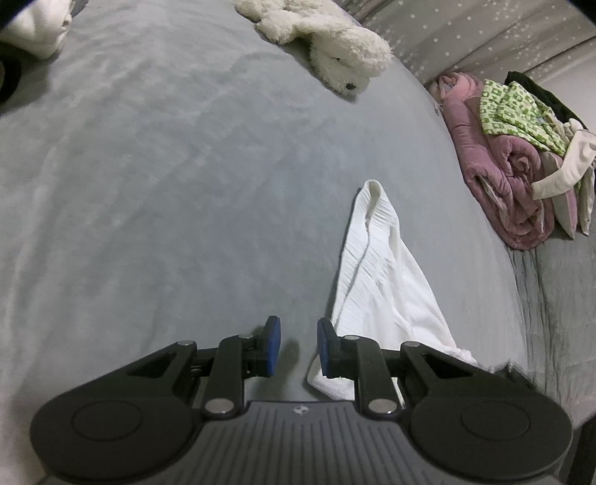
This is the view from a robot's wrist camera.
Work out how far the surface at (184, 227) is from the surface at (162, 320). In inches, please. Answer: 2.3 inches
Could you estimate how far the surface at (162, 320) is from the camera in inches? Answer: 5.3 inches
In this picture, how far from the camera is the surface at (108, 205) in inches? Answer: 5.2 inches
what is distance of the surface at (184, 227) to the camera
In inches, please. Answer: 6.4 inches
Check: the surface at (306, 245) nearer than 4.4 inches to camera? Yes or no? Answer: no
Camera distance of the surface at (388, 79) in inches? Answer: 26.1 inches
